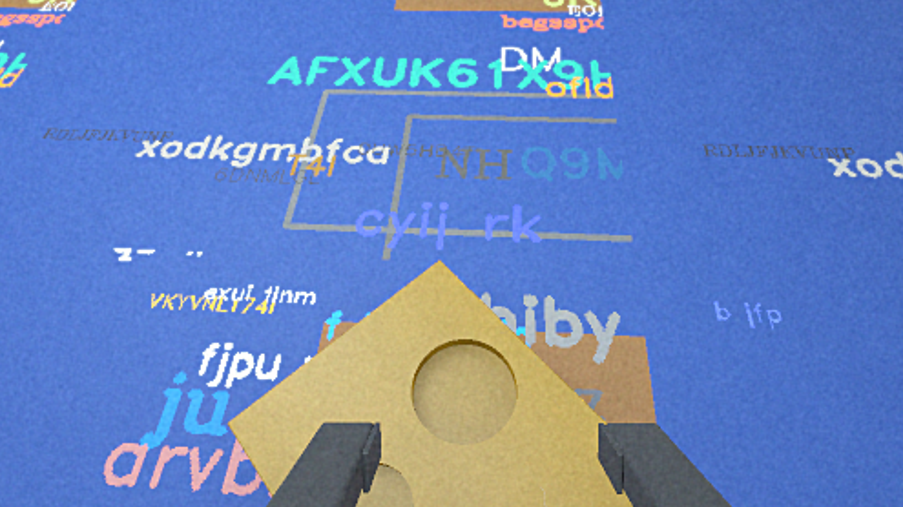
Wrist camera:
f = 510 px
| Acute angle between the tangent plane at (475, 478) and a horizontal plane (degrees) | 0 degrees |
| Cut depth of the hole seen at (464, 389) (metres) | 0.006m |
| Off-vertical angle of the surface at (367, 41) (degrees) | 90 degrees |
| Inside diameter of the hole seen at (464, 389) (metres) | 0.039m |
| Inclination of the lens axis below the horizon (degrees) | 59 degrees |
